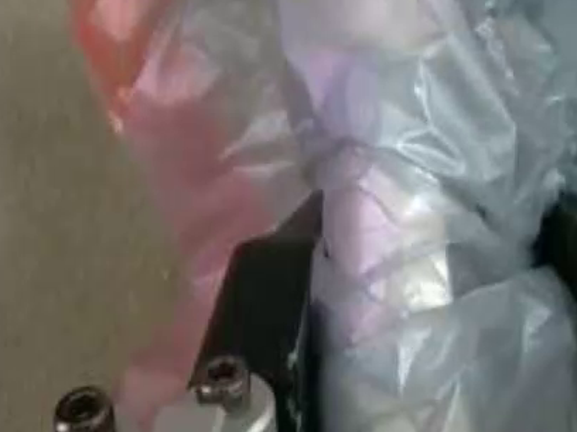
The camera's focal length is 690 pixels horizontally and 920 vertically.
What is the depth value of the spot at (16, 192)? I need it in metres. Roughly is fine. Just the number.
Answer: 0.35
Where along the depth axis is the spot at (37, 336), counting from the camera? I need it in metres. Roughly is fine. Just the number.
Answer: 0.34
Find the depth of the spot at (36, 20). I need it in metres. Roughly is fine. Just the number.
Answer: 0.38
